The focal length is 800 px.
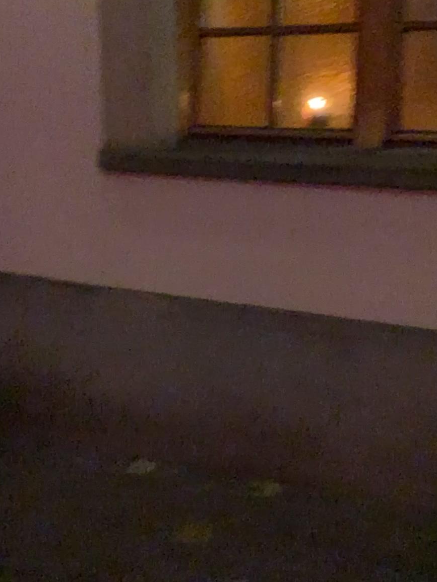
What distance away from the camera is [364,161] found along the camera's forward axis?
2351 millimetres

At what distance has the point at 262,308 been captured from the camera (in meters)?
2.53

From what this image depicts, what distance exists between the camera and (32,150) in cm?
282

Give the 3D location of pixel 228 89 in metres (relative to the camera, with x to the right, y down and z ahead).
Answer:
(0.03, -0.68, 2.66)

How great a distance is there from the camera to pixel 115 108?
2634 mm

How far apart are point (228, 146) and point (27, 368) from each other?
1.15 m

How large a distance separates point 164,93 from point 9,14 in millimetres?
633

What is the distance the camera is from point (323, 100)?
2.54 metres

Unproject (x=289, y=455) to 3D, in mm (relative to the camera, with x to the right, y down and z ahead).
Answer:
(225, 525, 2597)

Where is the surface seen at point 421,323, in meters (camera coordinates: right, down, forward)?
(0.58, 0.09, 2.32)

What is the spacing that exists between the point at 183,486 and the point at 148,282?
0.68 metres

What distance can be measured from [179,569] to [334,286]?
35.9 inches

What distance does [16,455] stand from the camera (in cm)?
292

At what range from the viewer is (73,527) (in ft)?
7.98

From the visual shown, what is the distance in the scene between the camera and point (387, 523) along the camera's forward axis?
2.35m

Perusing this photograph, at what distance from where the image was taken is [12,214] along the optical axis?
115 inches
